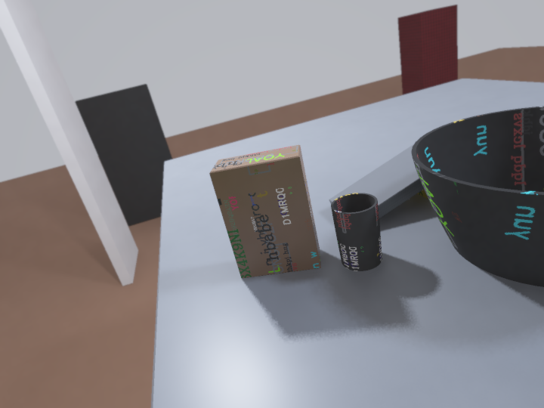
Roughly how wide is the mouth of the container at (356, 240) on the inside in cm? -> Around 3 centimeters
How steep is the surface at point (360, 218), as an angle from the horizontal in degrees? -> Around 89 deg
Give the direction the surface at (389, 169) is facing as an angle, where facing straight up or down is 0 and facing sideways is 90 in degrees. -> Around 16 deg
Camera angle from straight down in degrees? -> Around 66 deg
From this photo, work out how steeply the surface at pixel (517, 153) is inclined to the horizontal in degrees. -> Around 71 deg
